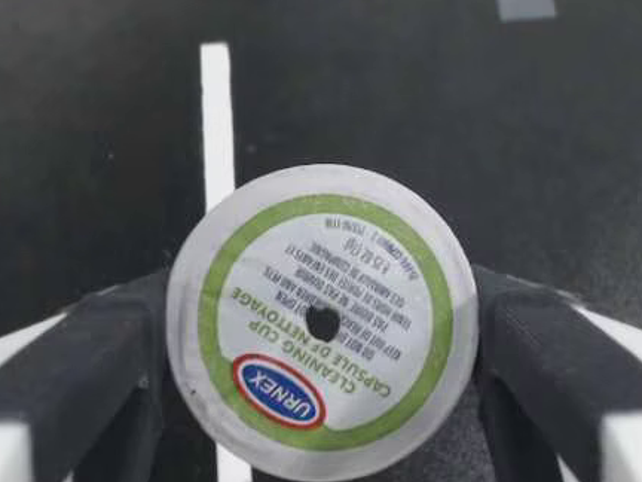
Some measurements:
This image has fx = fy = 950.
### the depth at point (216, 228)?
11.7 cm.

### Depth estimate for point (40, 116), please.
28.7 cm.

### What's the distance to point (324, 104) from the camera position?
28.6 cm.

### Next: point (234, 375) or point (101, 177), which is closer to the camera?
Point (234, 375).

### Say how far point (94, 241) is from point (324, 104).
7.9 cm.

